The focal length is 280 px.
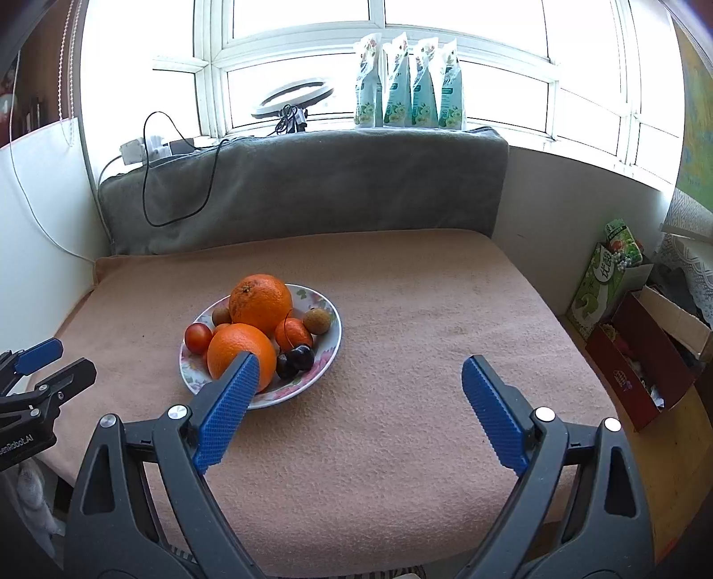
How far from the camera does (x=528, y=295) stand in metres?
0.335

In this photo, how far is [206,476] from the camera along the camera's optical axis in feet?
0.531

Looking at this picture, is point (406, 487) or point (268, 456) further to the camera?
point (268, 456)

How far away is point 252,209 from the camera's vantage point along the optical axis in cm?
41.6

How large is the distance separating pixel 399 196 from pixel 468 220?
139mm

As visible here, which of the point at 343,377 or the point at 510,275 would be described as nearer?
the point at 343,377

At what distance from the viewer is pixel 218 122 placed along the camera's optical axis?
3.083ft

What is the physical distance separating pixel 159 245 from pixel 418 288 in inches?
19.75

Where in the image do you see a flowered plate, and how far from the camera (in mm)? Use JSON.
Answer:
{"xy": [329, 343], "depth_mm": 261}

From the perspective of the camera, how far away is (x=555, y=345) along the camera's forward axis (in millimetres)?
255

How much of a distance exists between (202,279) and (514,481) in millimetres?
490

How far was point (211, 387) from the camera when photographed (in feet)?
0.269

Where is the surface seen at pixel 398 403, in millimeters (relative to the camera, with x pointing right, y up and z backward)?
(35, -108, -227)

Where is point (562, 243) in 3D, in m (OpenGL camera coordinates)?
(0.466, 0.088, -0.500)

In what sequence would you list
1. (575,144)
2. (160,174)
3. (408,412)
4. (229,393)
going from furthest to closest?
(575,144) > (160,174) > (408,412) > (229,393)

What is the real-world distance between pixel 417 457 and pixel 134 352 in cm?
36.8

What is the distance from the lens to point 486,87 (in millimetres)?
915

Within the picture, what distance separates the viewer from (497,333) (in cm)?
28.4
